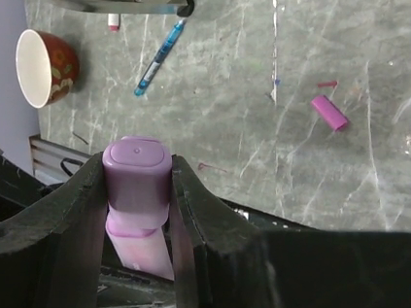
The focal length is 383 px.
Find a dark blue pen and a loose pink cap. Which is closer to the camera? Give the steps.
Dark blue pen: at (159, 59), depth ≈ 44.0 cm
Loose pink cap: at (329, 114), depth ≈ 30.2 cm
Depths: 30.2 < 44.0
Closer to the camera: loose pink cap
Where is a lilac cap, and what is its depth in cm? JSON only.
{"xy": [137, 171], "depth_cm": 12.6}
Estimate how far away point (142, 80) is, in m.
0.466
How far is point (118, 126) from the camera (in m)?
0.536
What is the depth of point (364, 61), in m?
0.283
